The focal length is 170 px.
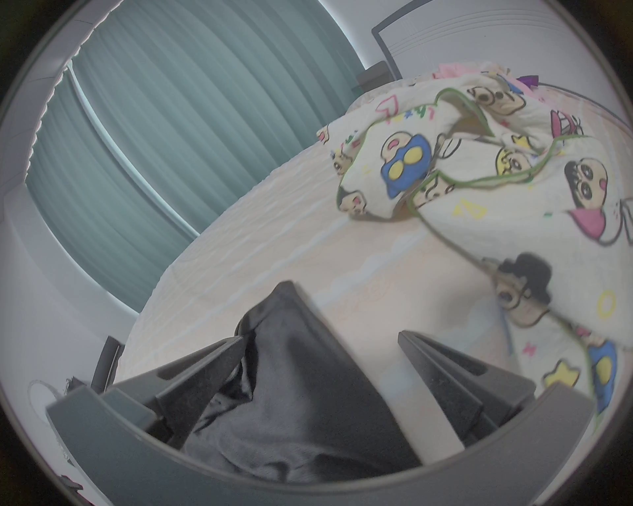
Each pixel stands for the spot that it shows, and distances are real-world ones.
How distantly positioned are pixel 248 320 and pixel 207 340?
10.6cm

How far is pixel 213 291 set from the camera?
26.1cm

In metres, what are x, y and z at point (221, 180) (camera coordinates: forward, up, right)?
(1.077, 0.525, -0.685)

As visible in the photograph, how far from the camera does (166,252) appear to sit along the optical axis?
1.22 metres

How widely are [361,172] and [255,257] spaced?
19.2cm

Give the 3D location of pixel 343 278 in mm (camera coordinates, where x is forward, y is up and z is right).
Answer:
(136, -21, 22)

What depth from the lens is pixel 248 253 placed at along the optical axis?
27.7 cm

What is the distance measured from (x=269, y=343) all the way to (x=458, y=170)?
173 mm

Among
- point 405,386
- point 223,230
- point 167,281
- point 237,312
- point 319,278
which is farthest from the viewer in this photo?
point 167,281

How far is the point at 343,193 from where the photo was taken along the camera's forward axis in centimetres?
14.2

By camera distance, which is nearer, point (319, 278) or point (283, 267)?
point (319, 278)

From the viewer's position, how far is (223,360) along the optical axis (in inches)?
2.66

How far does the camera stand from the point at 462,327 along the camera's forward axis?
2.68 inches

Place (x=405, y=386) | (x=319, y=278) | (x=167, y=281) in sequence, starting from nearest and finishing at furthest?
(x=405, y=386) → (x=319, y=278) → (x=167, y=281)

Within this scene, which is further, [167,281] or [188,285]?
[167,281]

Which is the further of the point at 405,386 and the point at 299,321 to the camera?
the point at 299,321

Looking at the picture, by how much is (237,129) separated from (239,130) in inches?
0.49

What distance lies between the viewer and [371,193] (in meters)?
0.12

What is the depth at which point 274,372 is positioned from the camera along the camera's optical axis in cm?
9.3

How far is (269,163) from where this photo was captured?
110.8 cm

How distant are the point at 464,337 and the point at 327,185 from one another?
27.6 cm

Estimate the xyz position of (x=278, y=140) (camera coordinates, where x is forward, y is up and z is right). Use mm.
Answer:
(1033, 780, -262)

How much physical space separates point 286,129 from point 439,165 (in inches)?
48.83
